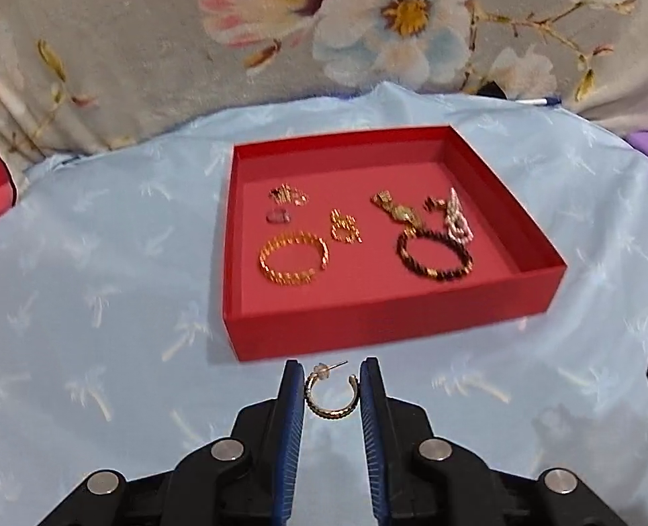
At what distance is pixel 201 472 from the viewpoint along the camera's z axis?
0.229ft

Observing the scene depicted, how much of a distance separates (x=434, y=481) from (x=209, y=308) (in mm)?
269

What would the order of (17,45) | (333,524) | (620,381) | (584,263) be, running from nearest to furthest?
(333,524), (620,381), (584,263), (17,45)

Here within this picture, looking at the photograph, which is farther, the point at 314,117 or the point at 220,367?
the point at 314,117

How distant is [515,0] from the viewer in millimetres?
444

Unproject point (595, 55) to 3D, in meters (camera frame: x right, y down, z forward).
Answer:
(0.440, -0.338, 0.501)

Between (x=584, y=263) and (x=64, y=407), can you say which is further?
(x=584, y=263)

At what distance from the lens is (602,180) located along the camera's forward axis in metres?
0.439

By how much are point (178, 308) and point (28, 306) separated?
16.5 cm

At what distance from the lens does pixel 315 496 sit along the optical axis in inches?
7.95

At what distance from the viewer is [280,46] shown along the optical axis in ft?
1.590

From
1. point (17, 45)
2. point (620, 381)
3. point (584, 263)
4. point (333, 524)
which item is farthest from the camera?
point (17, 45)

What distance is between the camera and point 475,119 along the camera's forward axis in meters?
0.486

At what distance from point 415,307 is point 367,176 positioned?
221 mm

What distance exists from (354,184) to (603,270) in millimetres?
267

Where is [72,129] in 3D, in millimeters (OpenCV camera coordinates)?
(-369, -195, 503)

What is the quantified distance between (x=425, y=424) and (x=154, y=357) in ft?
0.795

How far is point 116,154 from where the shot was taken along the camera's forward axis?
0.504 meters

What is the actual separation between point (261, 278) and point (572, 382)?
0.828 feet

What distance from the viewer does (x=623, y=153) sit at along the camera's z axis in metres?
0.495

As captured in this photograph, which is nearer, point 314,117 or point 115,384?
point 115,384

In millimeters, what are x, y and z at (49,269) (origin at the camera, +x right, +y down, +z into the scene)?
(-280, 6, 355)

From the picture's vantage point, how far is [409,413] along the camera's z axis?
91 mm
